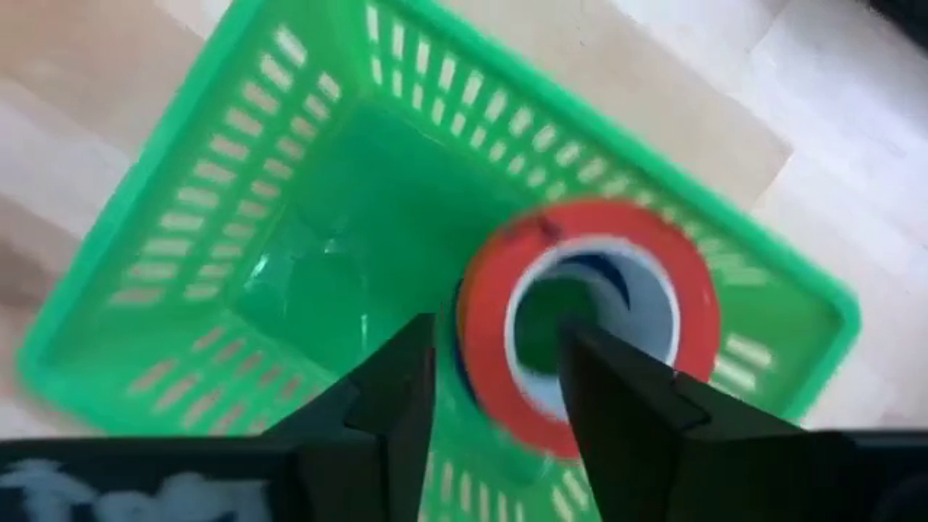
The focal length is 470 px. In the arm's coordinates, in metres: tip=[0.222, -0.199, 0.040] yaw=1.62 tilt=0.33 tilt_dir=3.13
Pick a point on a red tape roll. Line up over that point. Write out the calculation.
Red tape roll: at (486, 311)
Where the gripper would land: (507, 340)
Error right in the picture ≈ -0.005 m
Error up in the picture ≈ 0.007 m
Picture right, in the arm's axes = (cos(yaw), sin(yaw)) = (cos(1.62), sin(1.62)) = (-0.049, 0.999)
Picture up, in the arm's axes = (-sin(yaw), cos(yaw)) = (-0.999, -0.049)
Move = error right × picture right + error up × picture up = -0.005 × (-0.049, 0.999) + 0.007 × (-0.999, -0.049) = (-0.007, -0.005) m
Target = tip + move = (0.222, -0.199) + (-0.007, -0.005) = (0.215, -0.204) m
Distance to move = √((-0.007)² + (-0.005)²) = 0.009 m
Lined up to begin with (within 0.02 m)? 0.009 < 0.02, so yes
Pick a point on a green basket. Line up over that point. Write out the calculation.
Green basket: at (292, 218)
Where the gripper would land: (507, 340)
Error right in the picture ≈ -0.065 m
Error up in the picture ≈ 0.031 m
Picture right, in the arm's axes = (cos(yaw), sin(yaw)) = (cos(1.62), sin(1.62)) = (-0.049, 0.999)
Picture up, in the arm's axes = (-sin(yaw), cos(yaw)) = (-0.999, -0.049)
Move = error right × picture right + error up × picture up = -0.065 × (-0.049, 0.999) + 0.031 × (-0.999, -0.049) = (-0.028, -0.066) m
Target = tip + move = (0.222, -0.199) + (-0.028, -0.066) = (0.194, -0.265) m
Distance to move = √((-0.028)² + (-0.066)²) = 0.072 m
Lined up to begin with (within 0.02 m)? 0.072 ≥ 0.02, so no
